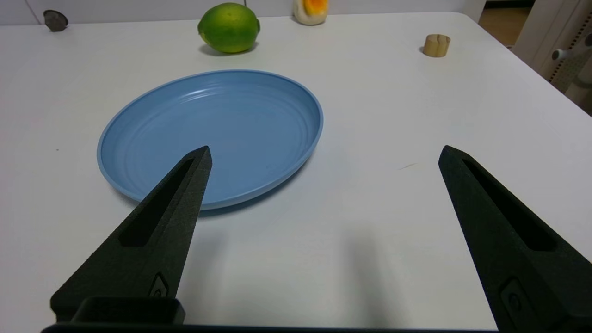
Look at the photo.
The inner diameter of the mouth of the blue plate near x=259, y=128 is 19.0 cm.
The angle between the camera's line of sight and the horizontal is 43 deg.
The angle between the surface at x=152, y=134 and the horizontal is 9 deg.
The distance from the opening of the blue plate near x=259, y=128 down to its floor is 2.2 cm.
